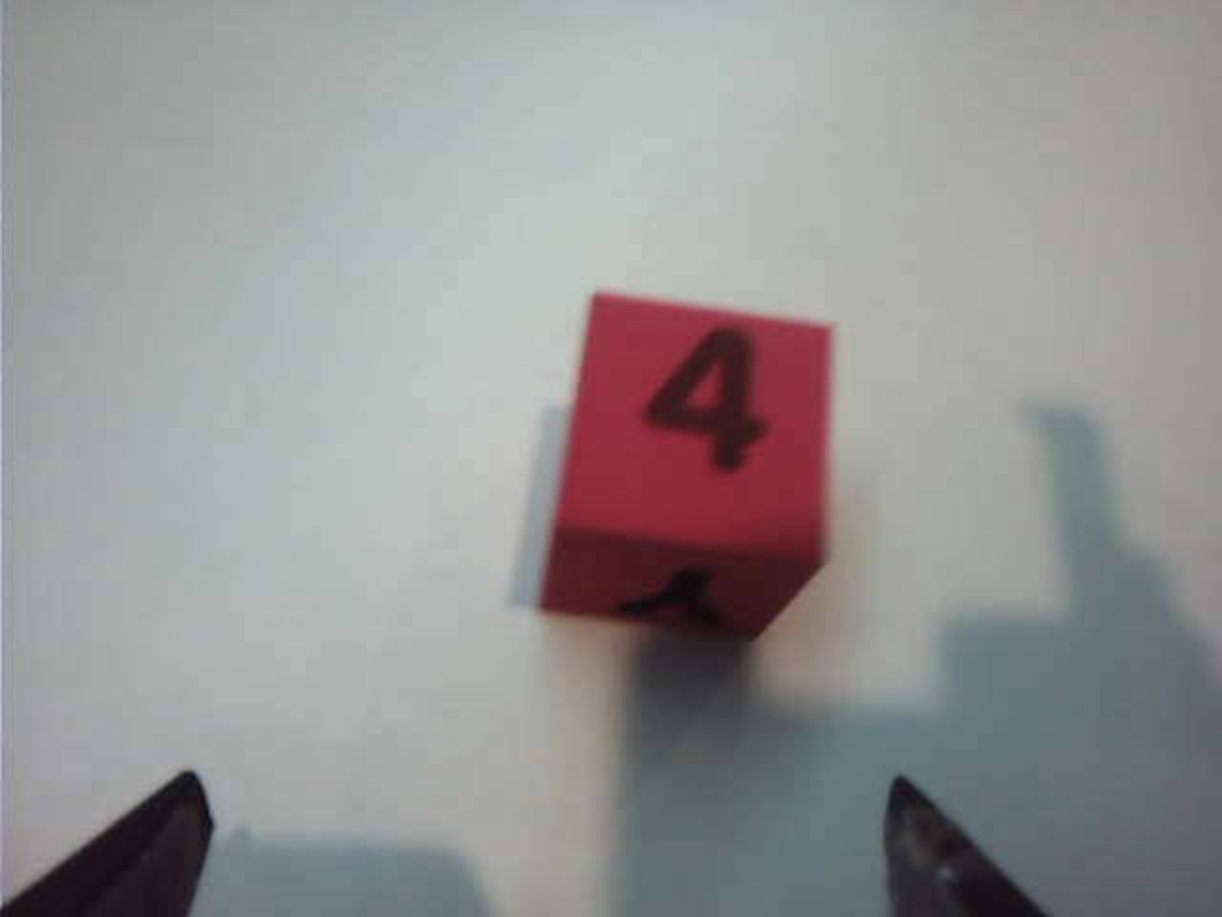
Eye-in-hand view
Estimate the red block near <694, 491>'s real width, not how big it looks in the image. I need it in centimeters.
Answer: 4.8 centimeters.
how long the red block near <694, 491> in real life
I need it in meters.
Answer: 0.068 meters.
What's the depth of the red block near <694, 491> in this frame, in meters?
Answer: 0.157 meters.
